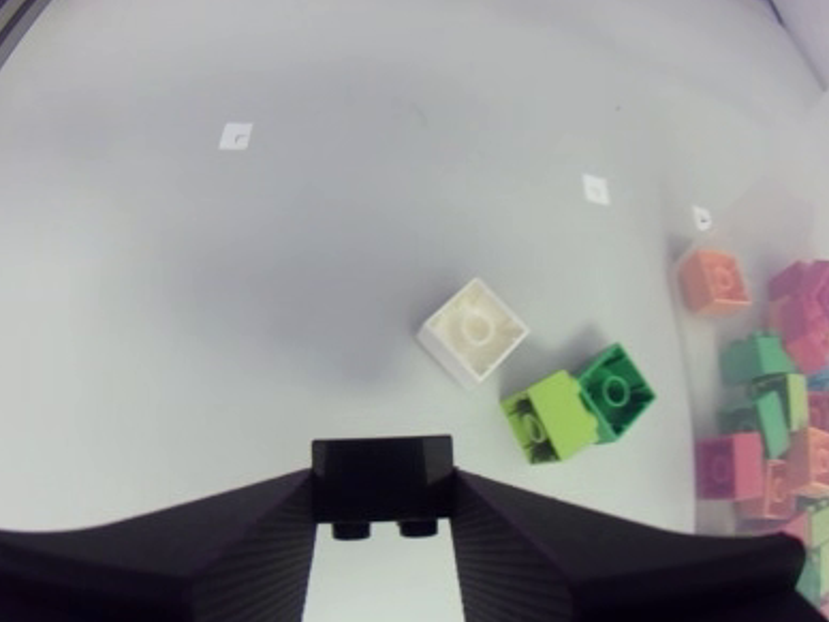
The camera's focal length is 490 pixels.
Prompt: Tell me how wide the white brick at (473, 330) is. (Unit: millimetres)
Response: I'd put it at 36mm.

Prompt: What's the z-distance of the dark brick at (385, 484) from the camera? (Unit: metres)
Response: 0.100m, roughly.

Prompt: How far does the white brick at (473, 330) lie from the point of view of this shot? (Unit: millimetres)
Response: 191mm from the camera.

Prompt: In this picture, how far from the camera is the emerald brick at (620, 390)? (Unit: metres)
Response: Depth: 0.196m.

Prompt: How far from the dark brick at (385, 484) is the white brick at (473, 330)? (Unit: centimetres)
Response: About 10.4cm, straight-line.

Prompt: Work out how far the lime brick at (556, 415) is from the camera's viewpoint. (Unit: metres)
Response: It's 0.176m away.

